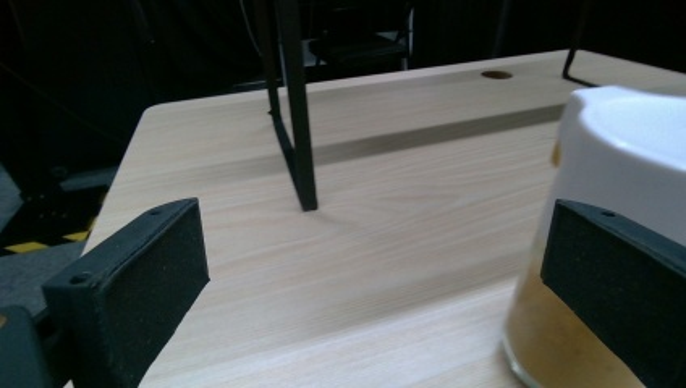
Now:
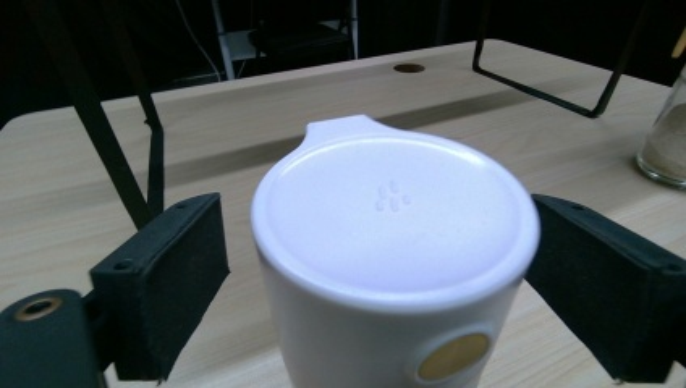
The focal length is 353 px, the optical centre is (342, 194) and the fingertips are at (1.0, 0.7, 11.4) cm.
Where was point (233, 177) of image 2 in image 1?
[362, 161]
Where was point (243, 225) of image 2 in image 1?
[386, 201]
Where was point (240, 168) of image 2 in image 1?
[366, 155]
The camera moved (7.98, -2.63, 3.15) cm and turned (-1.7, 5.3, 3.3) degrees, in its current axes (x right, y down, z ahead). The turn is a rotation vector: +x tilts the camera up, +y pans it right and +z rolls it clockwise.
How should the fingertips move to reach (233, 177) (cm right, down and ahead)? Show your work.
In image 1: (362, 161)
Lens distortion: small
Corrected for the turn = (362, 161) rotated by (1.7, -5.3, -3.3) degrees = (327, 150)
Disparity in x = 327 - 233 = 94 px
Pixels from centre = 327 - 342 = -15 px
Depth = (focal length × move right - pixels from centre × move ahead) / disparity = (353 × 7.98 - (-15) × 3.15) / 94 = (2816.94 - (-47.25)) / 94 = 2864.19 / 94 = 30.5 cm
Right of the camera = (x - centre x) × depth / focal length = (233 - 342) × 30.5 / 353 = -9.4 cm
Down from the camera = (y - centre y) × depth / focal length = (177 - 194) × 30.5 / 353 = -1.5 cm
Offset = (right, down, depth) - fingertips = (-9.4, -1.5, 30.5) - (1.0, 0.7, 11.4) = (-10.4, -2.2, 19.1) cm
If I closed now, would that point be between the fingertips? no
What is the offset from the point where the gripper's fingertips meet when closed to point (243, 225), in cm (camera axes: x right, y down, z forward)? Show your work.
In image 1: (386, 201)
Lens distortion: small
Corrected for the turn = (386, 201) rotated by (1.7, -5.3, -3.3) degrees = (353, 189)
Disparity in x = 353 - 243 = 110 px
Pixels from centre = 353 - 342 = 11 px
Depth = (focal length × move right - pixels from centre × move ahead) / disparity = (353 × 7.98 - 11 × 3.15) / 110 = (2816.94 - 34.65) / 110 = 2782.29 / 110 = 25.3 cm
Right of the camera = (x - centre x) × depth / focal length = (243 - 342) × 25.3 / 353 = -7.1 cm
Down from the camera = (y - centre y) × depth / focal length = (225 - 194) × 25.3 / 353 = 2.2 cm
Offset = (right, down, depth) - fingertips = (-7.1, 2.2, 25.3) - (1.0, 0.7, 11.4) = (-8.1, 1.5, 13.9) cm
If I closed now, would that point be between the fingertips? no
